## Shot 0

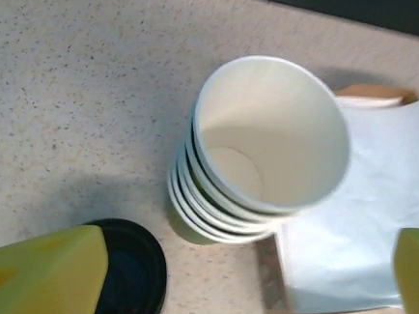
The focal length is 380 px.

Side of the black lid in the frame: left.
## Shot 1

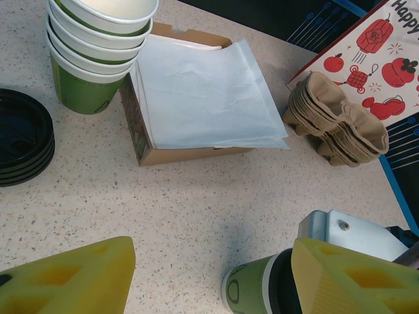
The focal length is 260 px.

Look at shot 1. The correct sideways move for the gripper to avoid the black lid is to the right.
